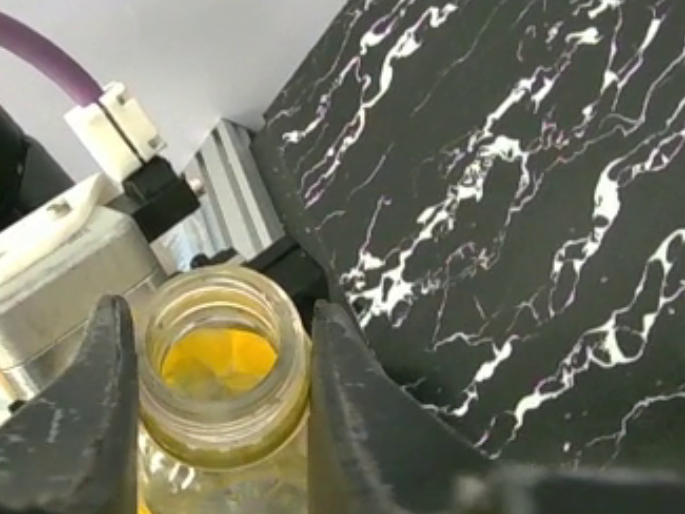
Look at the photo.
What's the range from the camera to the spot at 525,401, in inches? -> Approx. 17.9 inches.
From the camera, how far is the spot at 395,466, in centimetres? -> Approx. 7.8 centimetres.
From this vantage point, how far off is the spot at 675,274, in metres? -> Approx. 0.410 metres.
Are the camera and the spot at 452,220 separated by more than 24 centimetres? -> Yes.
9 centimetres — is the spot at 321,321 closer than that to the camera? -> No.
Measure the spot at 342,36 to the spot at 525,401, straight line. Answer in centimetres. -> Approx. 34.9 centimetres.
